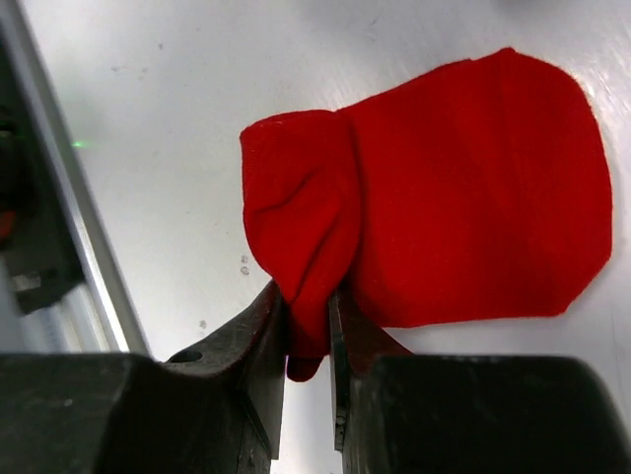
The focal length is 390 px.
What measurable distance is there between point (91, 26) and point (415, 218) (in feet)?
0.712

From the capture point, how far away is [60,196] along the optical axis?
23.9 cm

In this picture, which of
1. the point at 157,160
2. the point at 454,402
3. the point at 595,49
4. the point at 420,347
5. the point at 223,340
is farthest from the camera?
the point at 157,160

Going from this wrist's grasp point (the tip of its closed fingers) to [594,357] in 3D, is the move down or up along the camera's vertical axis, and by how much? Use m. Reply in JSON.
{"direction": "down", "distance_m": 0.018}

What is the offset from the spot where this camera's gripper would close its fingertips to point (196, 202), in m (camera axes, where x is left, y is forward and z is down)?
(0.056, 0.037, -0.034)

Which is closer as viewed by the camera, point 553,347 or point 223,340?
point 223,340

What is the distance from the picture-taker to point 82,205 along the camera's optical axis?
0.230 m

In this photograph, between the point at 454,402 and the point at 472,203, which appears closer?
the point at 454,402

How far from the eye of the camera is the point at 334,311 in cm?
10.3

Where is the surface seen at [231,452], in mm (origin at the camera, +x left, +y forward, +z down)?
(15, 62, 35)

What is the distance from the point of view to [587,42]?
0.111 meters

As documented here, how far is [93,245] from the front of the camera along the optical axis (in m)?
0.227

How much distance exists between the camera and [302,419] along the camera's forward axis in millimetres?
166

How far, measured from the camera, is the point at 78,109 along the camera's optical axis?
0.227 metres

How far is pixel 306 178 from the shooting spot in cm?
12.3

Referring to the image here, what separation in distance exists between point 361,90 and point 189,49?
93 mm

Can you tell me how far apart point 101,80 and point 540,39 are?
0.217 metres

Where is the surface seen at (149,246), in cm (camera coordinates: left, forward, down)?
(9.2, 20.5, 0.6)

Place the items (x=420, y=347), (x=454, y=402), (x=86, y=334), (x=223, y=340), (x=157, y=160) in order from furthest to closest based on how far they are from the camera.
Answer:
(x=86, y=334), (x=157, y=160), (x=420, y=347), (x=223, y=340), (x=454, y=402)

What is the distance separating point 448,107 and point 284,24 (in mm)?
80

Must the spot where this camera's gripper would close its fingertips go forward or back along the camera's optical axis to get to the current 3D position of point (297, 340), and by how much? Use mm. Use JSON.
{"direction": "back", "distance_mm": 31}

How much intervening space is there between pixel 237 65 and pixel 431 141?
97 millimetres

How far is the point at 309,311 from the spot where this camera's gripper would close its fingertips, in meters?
0.031

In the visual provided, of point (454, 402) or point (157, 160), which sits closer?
point (454, 402)

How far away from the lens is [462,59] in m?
0.127

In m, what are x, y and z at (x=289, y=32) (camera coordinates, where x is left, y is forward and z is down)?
(0.014, 0.157, -0.082)

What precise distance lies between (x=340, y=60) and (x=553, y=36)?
0.071m
